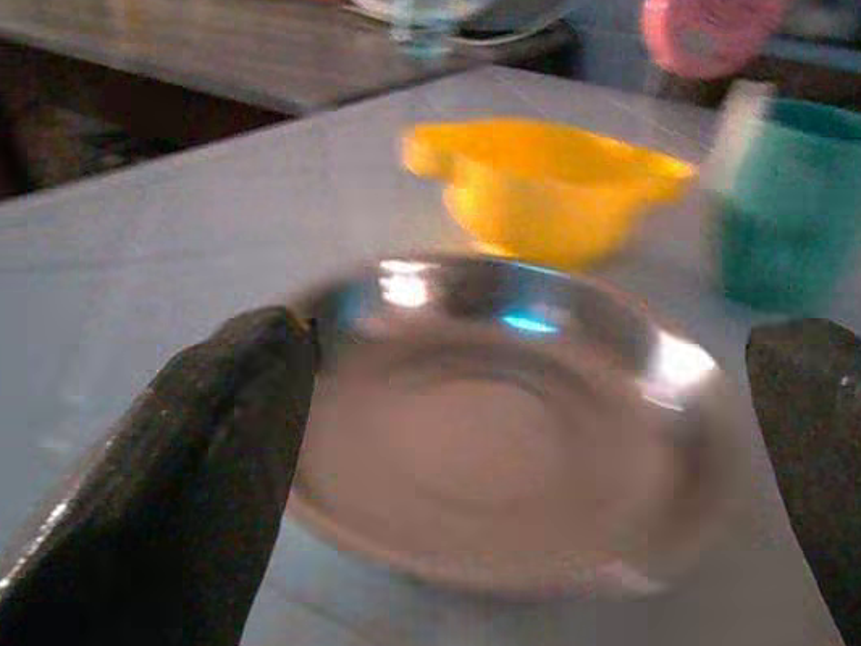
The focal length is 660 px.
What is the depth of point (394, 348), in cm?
25.5
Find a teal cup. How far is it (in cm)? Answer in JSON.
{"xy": [818, 168], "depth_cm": 27.4}
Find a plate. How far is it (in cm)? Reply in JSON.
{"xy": [516, 438], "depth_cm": 22.6}
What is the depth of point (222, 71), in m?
0.616
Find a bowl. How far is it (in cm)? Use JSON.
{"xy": [548, 192], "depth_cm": 30.1}
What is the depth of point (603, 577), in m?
0.159
